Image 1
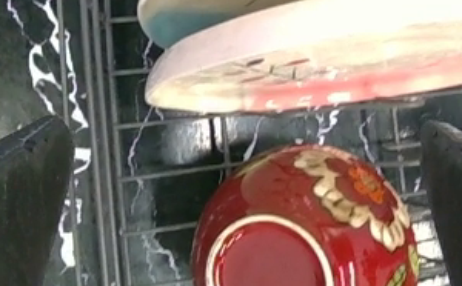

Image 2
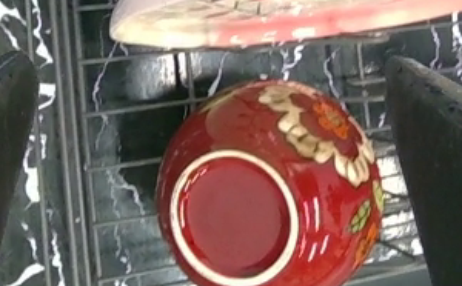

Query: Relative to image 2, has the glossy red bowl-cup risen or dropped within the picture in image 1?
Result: dropped
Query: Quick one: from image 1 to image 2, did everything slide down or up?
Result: up
